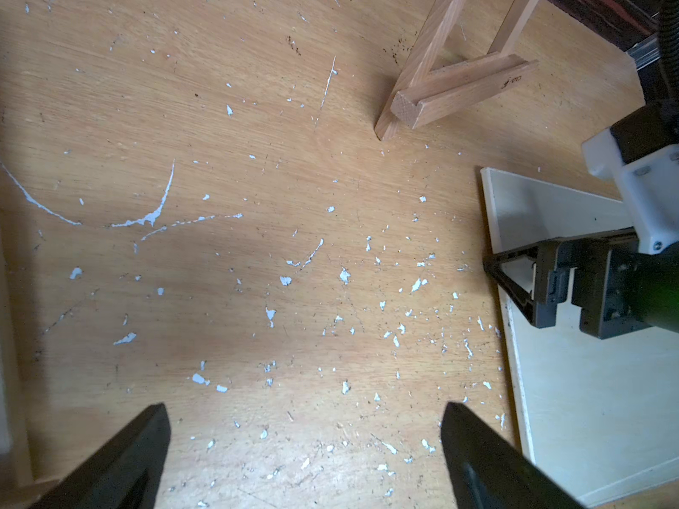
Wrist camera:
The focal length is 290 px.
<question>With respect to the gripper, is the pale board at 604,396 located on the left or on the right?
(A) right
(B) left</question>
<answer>(A)</answer>
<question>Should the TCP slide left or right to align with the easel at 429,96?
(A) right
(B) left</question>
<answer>(A)</answer>
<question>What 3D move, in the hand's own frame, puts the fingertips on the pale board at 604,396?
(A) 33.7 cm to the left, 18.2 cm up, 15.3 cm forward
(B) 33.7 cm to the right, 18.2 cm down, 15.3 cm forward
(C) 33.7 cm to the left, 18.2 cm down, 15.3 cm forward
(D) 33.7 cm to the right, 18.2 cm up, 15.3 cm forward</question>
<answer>(B)</answer>
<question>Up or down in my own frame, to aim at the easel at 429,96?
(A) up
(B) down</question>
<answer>(A)</answer>
